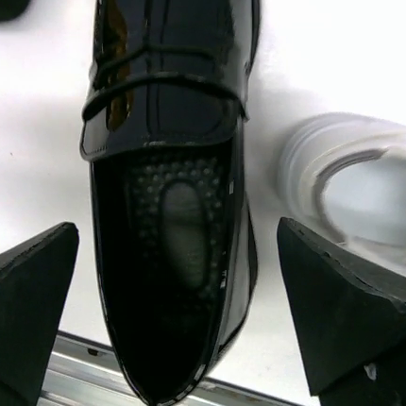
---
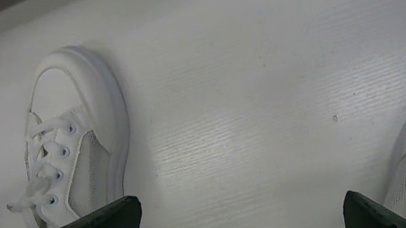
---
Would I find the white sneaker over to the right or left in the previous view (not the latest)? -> right
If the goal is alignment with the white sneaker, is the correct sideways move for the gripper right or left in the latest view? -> left
